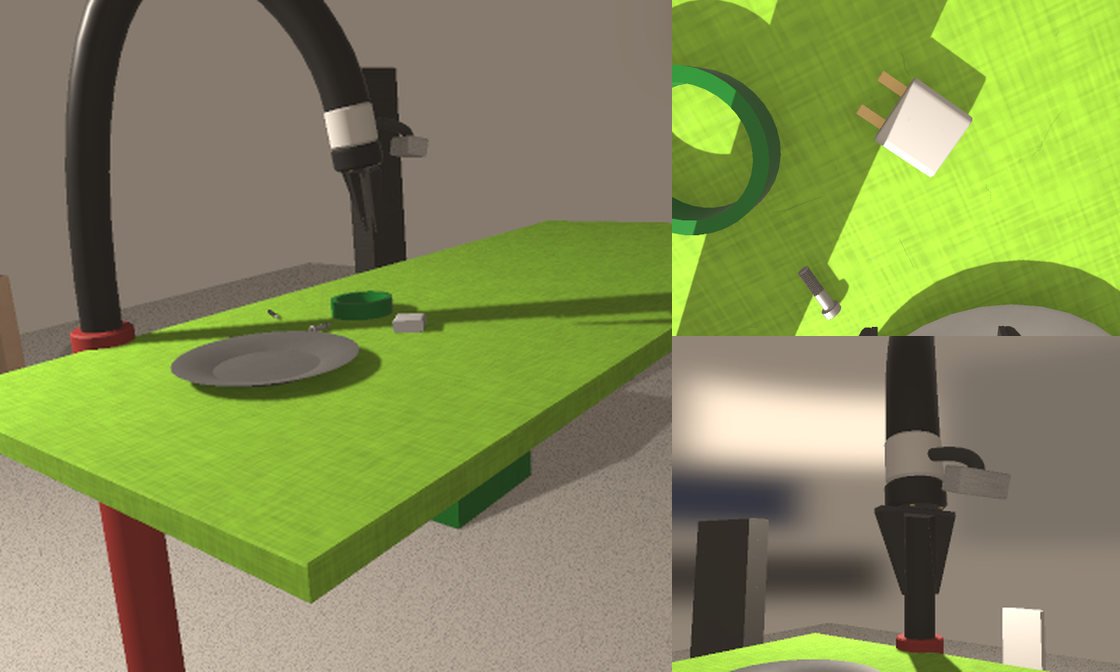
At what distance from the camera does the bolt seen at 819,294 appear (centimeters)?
~24 centimeters.
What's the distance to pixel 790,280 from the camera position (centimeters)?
~24 centimeters.
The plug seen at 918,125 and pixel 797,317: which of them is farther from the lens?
Pixel 797,317.
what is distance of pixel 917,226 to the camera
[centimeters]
~24 centimeters.
